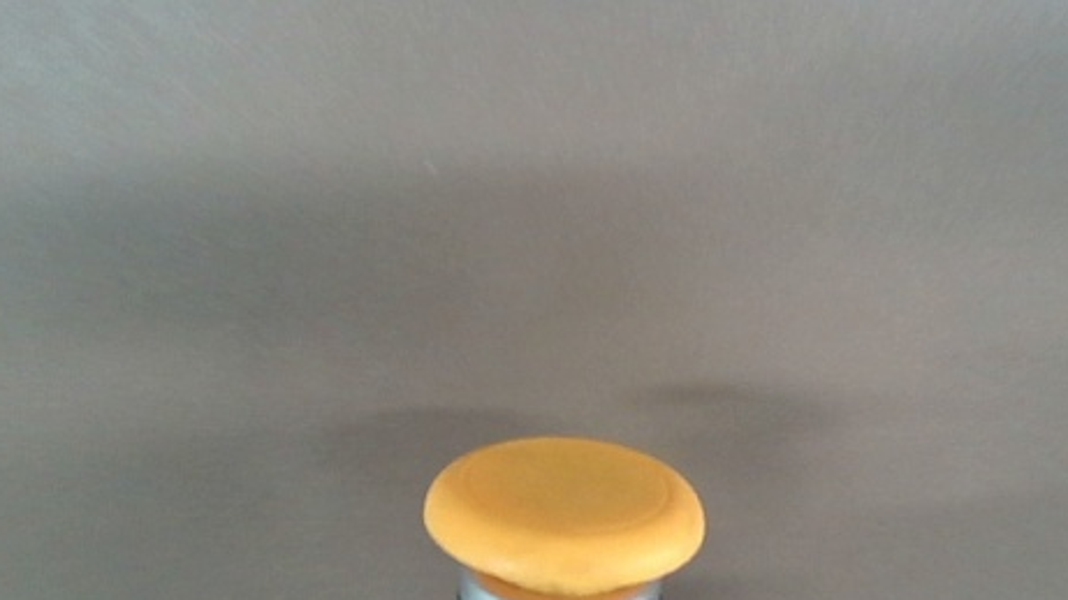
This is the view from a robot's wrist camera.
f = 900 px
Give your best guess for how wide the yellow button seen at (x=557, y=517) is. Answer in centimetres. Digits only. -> 3.7
